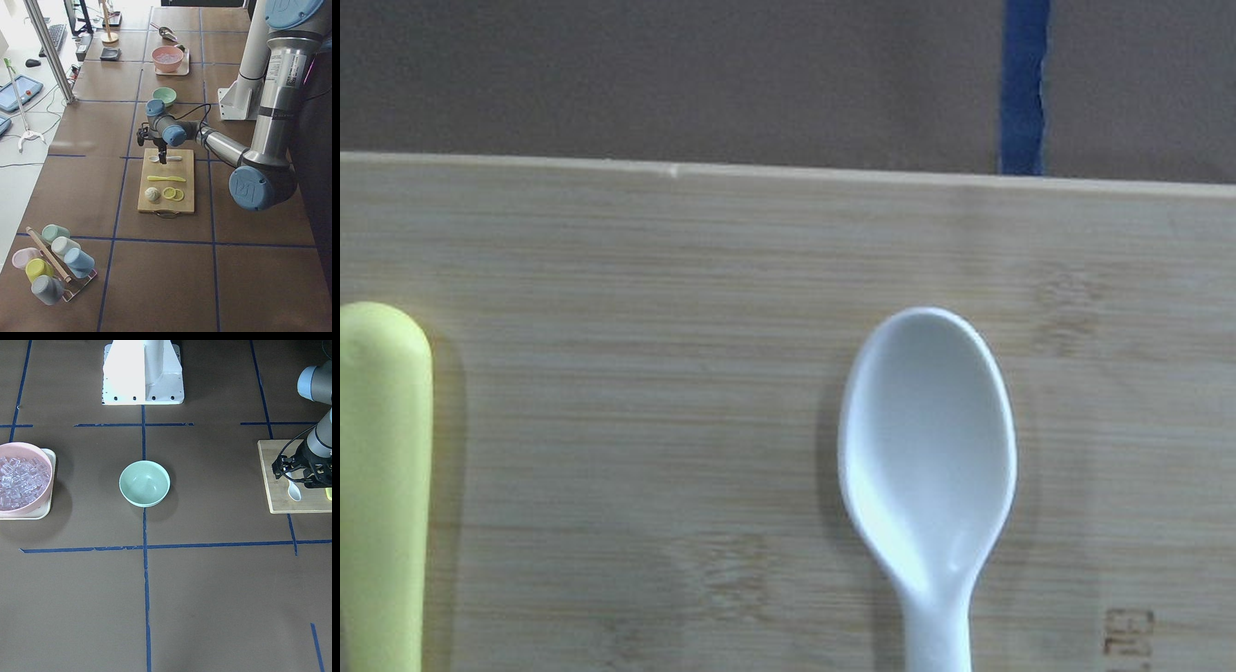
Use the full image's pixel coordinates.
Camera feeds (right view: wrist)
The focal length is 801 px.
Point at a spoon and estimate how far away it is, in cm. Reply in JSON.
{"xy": [927, 446], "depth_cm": 15.4}
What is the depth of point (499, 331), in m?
0.157
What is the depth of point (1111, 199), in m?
0.156
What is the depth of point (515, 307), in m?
0.157
